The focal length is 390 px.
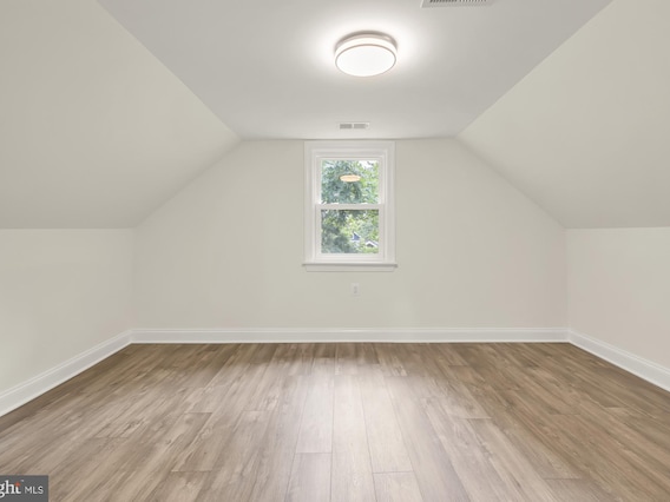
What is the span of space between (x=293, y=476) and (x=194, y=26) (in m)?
2.33

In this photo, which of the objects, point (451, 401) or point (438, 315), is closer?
point (451, 401)

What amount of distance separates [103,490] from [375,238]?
319 centimetres

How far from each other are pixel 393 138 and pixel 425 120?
637 millimetres

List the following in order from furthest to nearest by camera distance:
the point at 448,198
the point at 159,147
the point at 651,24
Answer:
the point at 448,198 → the point at 159,147 → the point at 651,24

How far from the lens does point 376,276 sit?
4173 millimetres

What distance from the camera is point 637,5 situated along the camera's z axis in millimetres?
1626

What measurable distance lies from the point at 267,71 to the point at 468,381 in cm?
273

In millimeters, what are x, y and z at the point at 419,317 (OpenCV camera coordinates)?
(914, 720, 4142)

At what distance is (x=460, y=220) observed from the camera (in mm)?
4116

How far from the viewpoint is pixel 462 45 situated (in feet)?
7.13

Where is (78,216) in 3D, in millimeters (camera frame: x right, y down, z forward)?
(-2051, -279, 3137)

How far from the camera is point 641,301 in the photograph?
10.2 ft

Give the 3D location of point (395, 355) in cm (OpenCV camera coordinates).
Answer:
(59, 101, 372)

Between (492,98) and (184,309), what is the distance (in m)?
3.58

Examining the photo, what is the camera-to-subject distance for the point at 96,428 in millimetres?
2399

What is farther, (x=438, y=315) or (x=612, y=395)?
(x=438, y=315)

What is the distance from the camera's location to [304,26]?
2.02 m

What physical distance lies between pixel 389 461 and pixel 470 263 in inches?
102

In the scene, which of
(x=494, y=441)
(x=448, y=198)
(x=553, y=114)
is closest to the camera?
(x=494, y=441)

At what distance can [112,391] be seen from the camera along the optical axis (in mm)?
2942

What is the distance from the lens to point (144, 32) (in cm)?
203

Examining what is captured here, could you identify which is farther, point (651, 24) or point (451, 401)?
point (451, 401)
